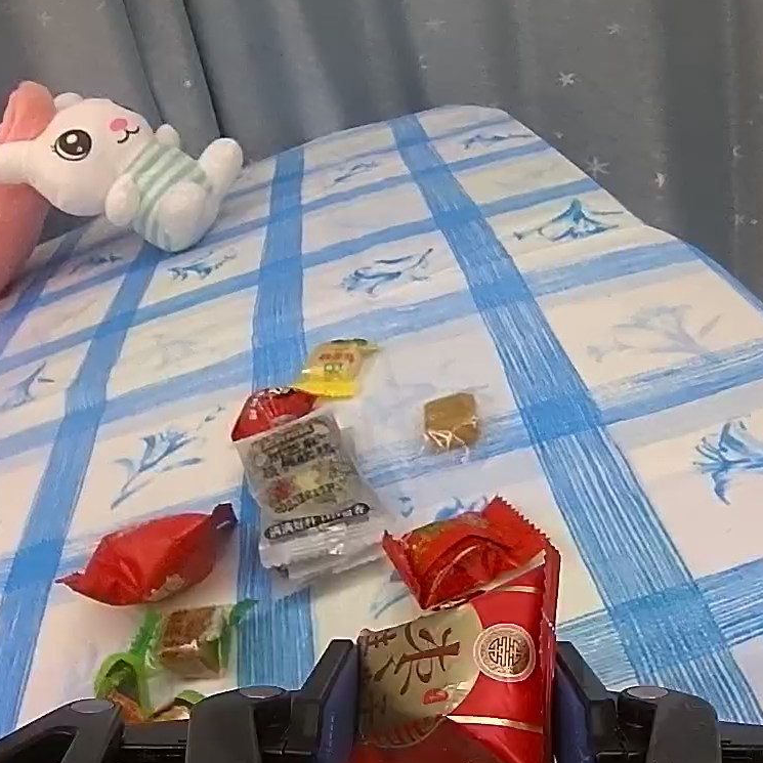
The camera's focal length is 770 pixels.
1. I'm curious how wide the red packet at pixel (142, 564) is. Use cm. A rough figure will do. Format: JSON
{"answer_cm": 3}
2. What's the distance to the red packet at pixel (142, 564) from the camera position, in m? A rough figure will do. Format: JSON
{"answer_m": 0.25}
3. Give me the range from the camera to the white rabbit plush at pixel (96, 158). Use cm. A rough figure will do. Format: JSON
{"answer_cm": 49}
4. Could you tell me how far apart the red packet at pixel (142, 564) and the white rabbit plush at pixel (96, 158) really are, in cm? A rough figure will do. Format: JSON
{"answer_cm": 39}
